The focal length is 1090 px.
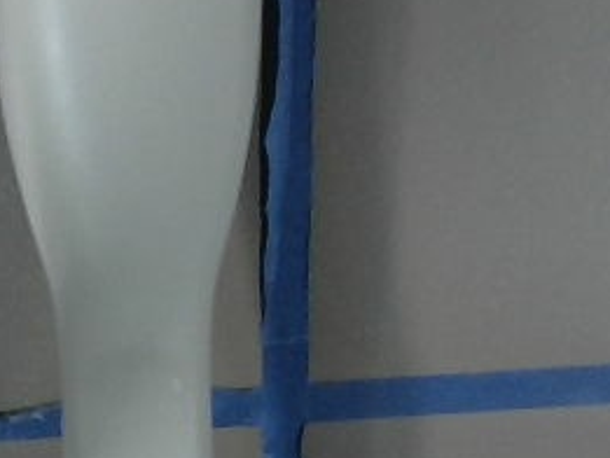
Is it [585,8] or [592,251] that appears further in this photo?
[592,251]

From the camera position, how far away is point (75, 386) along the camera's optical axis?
0.537 feet

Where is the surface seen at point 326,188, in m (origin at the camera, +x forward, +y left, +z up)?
(0.219, -0.004, 0.008)

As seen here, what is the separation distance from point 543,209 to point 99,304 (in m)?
0.107

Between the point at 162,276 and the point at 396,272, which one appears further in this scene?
the point at 396,272

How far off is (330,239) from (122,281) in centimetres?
7.3

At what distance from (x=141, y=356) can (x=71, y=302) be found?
0.52 inches

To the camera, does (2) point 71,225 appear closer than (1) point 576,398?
Yes

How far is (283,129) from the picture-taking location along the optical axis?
0.211 m

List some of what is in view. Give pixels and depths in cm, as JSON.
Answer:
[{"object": "brush handle", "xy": [120, 80], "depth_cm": 14.8}]

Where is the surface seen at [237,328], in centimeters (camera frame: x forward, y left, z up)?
(22.7, 1.4, -2.1)

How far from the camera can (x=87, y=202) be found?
15.4 cm

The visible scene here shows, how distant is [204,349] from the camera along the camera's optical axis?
16.5cm

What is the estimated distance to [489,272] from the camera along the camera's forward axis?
23.3cm

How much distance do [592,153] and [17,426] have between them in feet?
0.433

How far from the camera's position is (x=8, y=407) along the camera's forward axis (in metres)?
0.226

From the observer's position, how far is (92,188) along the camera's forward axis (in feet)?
0.504

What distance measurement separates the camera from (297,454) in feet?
0.793
